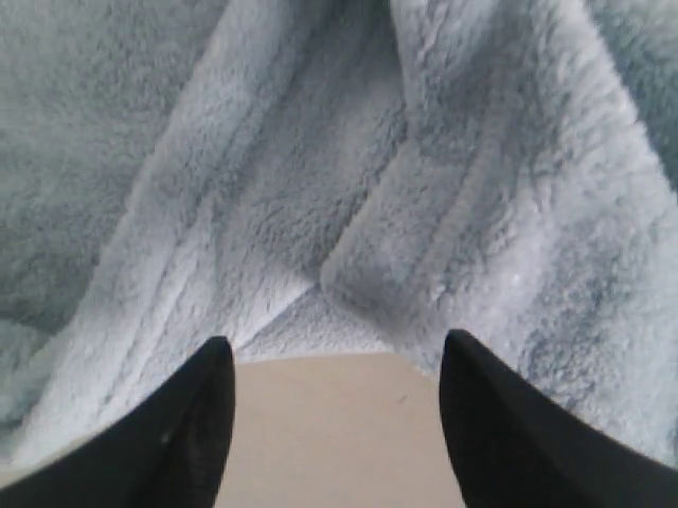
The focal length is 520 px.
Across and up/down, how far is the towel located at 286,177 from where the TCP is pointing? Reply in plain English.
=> Centering the claw on the towel located at 286,177 means moving it 1.5 cm left and 3.0 cm up.
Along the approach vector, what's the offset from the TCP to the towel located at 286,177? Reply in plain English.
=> The towel located at 286,177 lies ahead of the gripper tips, along the gripper axis, by 6.2 cm.
